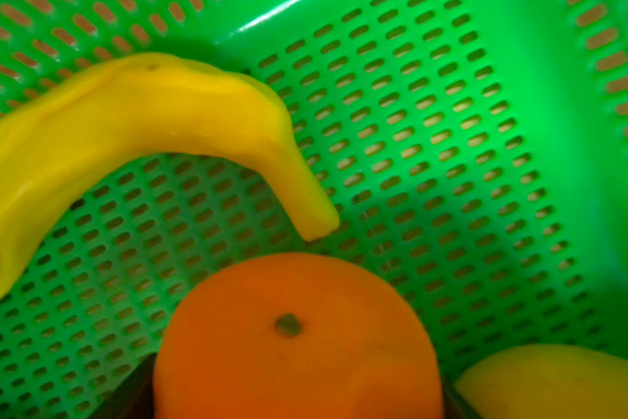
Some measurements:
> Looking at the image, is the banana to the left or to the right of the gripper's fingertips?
left
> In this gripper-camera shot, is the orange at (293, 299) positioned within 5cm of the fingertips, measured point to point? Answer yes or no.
Yes
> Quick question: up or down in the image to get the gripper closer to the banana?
up
